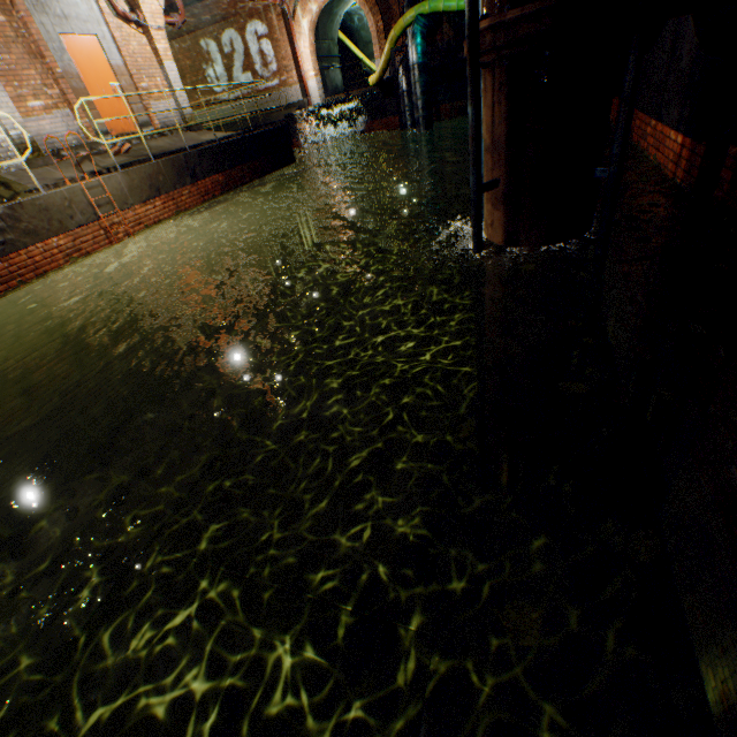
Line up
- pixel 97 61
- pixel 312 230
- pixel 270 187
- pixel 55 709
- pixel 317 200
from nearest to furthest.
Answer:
pixel 55 709 < pixel 97 61 < pixel 270 187 < pixel 312 230 < pixel 317 200

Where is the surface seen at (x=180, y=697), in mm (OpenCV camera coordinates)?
(-2427, 4238, 4750)

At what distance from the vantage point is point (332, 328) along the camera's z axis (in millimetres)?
11391

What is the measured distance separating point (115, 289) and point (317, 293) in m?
6.42

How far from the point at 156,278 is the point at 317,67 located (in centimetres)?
1623

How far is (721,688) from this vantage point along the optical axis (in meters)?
2.90

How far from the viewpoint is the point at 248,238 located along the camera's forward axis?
1184cm

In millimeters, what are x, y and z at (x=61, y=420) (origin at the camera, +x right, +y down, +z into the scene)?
(-5979, 1021, 7180)

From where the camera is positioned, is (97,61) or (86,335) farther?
(97,61)

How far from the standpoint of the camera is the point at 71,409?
24.1 feet

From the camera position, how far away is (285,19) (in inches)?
676

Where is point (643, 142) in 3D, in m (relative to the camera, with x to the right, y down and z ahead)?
(4.09, -3.37, 5.49)

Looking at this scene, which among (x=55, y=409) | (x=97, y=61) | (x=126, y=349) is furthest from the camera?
(x=97, y=61)

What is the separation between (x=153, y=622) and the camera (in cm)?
552

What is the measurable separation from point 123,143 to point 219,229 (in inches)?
130

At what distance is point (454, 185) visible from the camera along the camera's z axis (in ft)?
56.4

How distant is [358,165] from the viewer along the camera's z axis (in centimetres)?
1816

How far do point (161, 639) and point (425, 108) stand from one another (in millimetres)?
16296

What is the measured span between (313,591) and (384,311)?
8464 mm

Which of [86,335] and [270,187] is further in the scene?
[270,187]

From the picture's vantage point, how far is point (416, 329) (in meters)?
10.7

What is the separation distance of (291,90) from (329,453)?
19.9 metres
